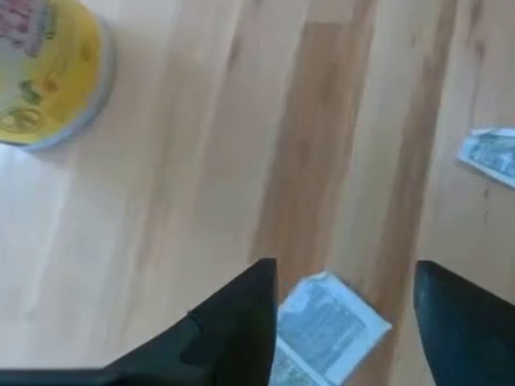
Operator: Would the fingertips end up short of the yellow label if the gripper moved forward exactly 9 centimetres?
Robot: yes
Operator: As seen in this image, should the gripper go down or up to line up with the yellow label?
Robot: up
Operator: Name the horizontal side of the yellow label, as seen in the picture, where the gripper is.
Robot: right
